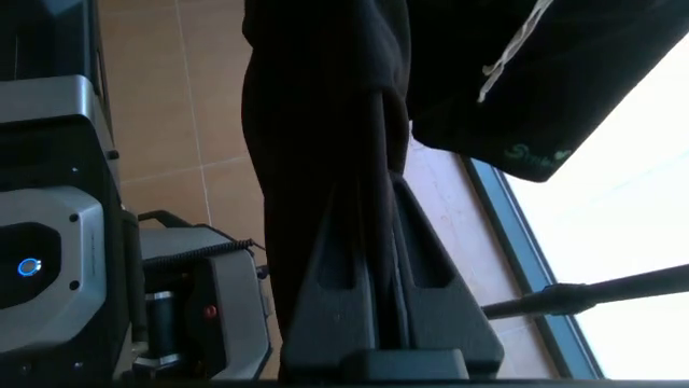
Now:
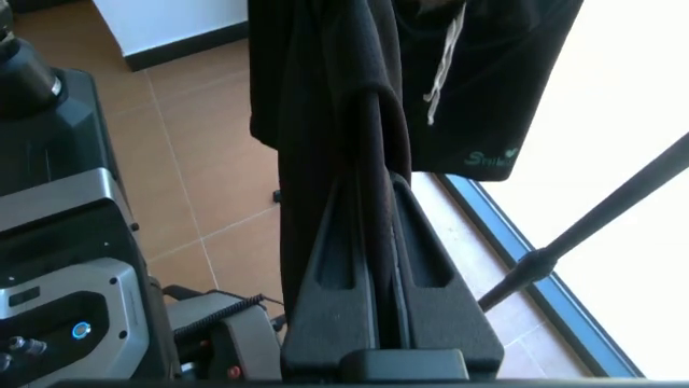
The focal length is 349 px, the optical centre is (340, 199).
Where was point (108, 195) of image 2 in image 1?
[83, 112]
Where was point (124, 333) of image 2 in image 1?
[76, 284]
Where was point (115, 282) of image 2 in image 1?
[76, 220]
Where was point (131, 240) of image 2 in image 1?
[105, 171]
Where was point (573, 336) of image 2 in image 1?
[554, 344]
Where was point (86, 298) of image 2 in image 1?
[39, 231]
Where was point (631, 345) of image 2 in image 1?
[609, 364]
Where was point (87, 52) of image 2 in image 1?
out of view
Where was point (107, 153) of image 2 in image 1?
[91, 58]
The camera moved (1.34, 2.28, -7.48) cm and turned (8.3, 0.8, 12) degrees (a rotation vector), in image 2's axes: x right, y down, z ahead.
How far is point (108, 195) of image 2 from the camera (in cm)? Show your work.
In image 1: (83, 112)
Lens distortion: small
Without the rotation = (83, 112) rotated by (-8.3, -0.8, -12) degrees = (72, 218)
Disparity in x = 72 − 108 = -36 px
Pixels from centre = 72 − 340 = -268 px
Depth = (focal length × move right − pixels from centre × move ahead) ÷ disparity = (349 × 1.34 − (-268) × (-7.48)) ÷ (-36) = (467.66 − 2004.64) ÷ (-36) = -1536.98 ÷ (-36) = 42.7 cm
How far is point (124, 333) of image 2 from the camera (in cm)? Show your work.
In image 1: (76, 284)
Lens distortion: small
Without the rotation = (76, 284) rotated by (-8.3, -0.8, -12) degrees = (83, 400)
Disparity in y = 400 − 333 = 67 px
Pixels from centre = 400 − 199 = 201 px
Depth = (focal length × move down − pixels from centre × move ahead) ÷ disparity = (349 × 2.28 − 201 × (-7.48)) ÷ 67 = (795.72 − (-1503.48)) ÷ 67 = 2299.2 ÷ 67 = 34.3 cm
